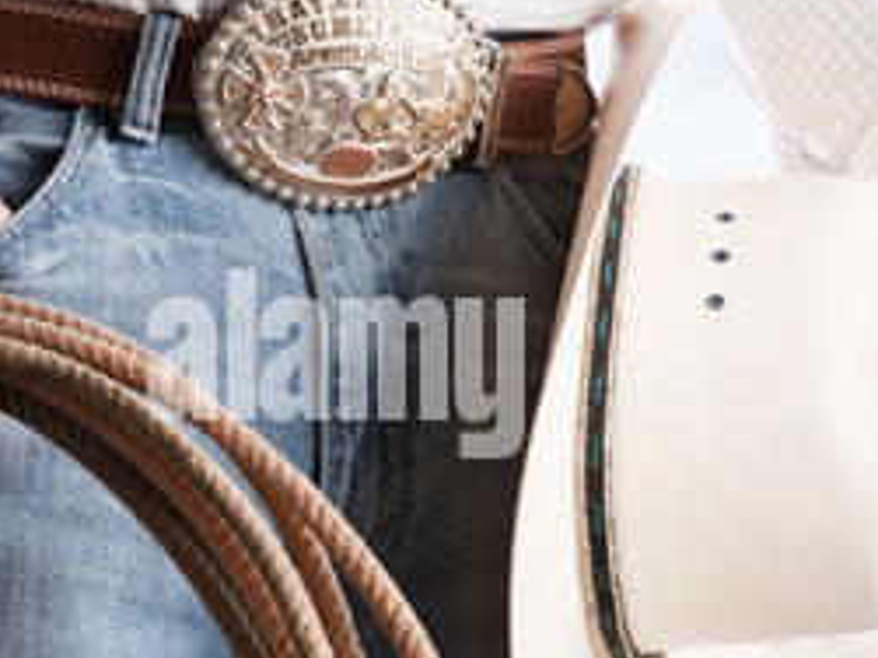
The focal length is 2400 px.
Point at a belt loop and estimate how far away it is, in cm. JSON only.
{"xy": [152, 78], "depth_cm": 85.3}
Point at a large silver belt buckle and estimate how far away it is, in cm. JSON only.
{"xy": [344, 89], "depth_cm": 86.0}
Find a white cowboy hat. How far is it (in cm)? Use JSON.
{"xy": [715, 477], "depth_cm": 88.4}
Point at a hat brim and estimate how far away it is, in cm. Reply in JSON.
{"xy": [554, 624], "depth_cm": 88.9}
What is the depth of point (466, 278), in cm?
89.8
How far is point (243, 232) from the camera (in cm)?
86.7
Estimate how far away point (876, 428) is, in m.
0.885
